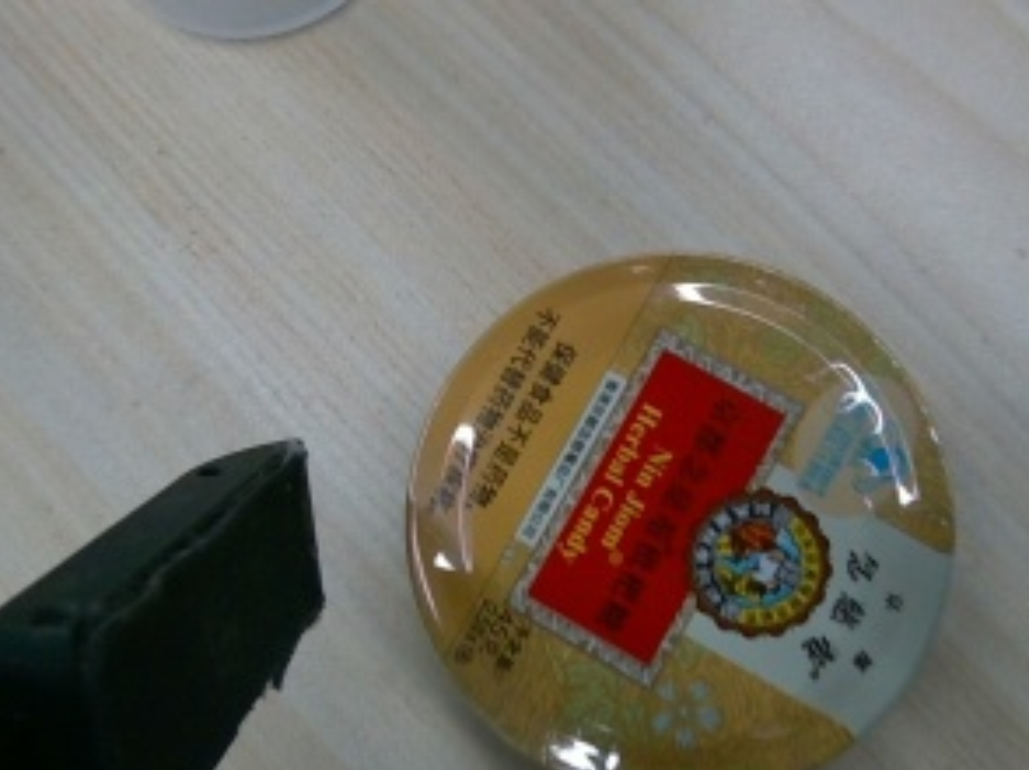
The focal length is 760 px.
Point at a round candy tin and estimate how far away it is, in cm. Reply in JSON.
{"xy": [684, 530], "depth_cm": 9.9}
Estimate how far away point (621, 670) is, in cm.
9.8
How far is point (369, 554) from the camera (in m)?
0.121
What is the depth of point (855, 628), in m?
0.097
